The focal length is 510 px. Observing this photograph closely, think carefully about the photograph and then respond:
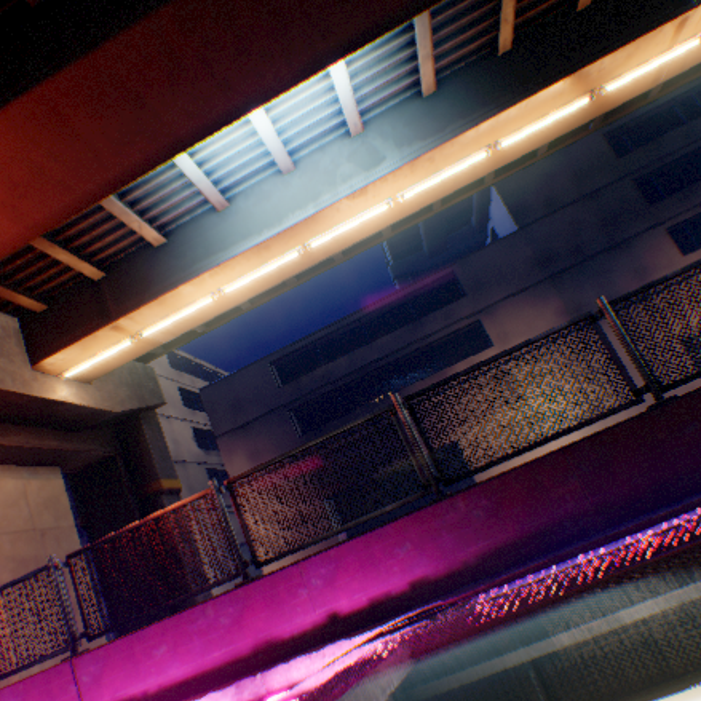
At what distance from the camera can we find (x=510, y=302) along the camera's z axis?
26.5 meters

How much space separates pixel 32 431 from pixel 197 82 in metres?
10.4

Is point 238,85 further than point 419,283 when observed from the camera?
No

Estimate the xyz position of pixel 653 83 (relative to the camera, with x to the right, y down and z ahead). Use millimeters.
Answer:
(7156, -6230, 12870)

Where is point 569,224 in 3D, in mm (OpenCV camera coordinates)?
(11078, -6274, 26897)

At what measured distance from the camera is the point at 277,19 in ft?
24.5

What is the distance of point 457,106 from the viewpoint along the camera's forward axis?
459 inches

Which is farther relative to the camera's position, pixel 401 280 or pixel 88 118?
pixel 401 280

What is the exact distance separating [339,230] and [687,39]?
334 inches

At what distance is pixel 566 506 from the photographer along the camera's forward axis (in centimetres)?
497

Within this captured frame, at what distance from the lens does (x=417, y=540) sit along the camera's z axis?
5.17m

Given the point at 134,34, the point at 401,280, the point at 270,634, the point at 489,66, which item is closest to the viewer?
the point at 270,634

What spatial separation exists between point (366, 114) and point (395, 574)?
1029 cm

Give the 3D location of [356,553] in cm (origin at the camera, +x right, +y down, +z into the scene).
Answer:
(7, 217, 526)

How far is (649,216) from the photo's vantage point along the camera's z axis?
1029 inches

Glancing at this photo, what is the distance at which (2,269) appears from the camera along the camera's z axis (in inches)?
449

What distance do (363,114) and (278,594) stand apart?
34.4ft

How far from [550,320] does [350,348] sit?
412 inches

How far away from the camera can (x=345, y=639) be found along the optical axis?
4.87m

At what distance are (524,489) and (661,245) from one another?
25310 mm

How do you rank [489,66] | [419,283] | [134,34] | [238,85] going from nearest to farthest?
[134,34], [238,85], [489,66], [419,283]

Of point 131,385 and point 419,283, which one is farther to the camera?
point 419,283

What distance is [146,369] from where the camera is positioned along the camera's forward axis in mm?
17821
